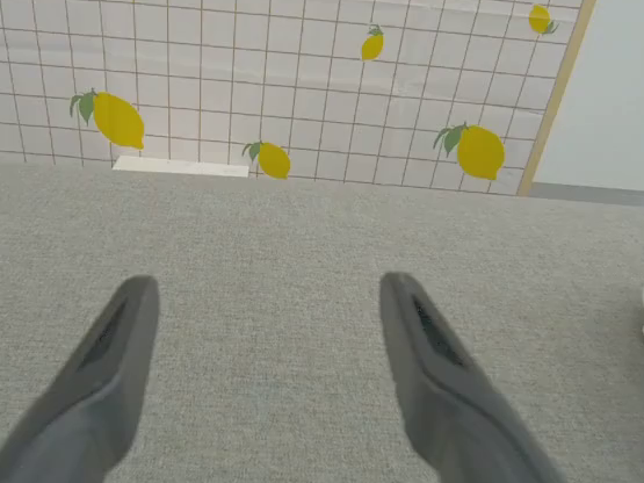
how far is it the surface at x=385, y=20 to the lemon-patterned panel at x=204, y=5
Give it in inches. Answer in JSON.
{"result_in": 10.3}
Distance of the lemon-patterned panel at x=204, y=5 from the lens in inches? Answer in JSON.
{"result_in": 31.4}
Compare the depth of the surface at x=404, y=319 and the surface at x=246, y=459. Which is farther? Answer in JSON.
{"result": "surface at x=246, y=459"}
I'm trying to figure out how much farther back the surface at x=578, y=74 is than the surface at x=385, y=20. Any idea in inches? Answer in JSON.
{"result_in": 9.5}
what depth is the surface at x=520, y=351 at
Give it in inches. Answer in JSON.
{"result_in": 11.0}
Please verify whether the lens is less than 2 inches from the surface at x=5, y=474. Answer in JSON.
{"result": false}
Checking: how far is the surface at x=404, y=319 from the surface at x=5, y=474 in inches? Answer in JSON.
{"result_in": 2.5}
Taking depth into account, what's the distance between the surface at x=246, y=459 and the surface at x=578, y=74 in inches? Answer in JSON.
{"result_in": 42.0}
